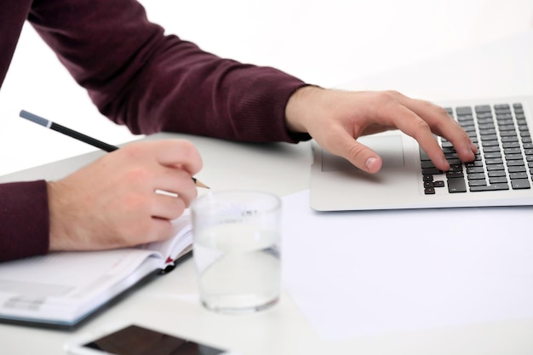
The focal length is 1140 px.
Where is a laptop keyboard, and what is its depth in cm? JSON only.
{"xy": [491, 153], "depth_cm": 110.5}
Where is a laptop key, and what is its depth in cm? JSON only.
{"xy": [490, 187], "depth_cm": 103.2}
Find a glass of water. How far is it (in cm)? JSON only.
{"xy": [237, 249], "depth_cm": 84.8}
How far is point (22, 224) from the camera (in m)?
0.922
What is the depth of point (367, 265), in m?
0.922
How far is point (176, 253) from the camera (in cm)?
93.2
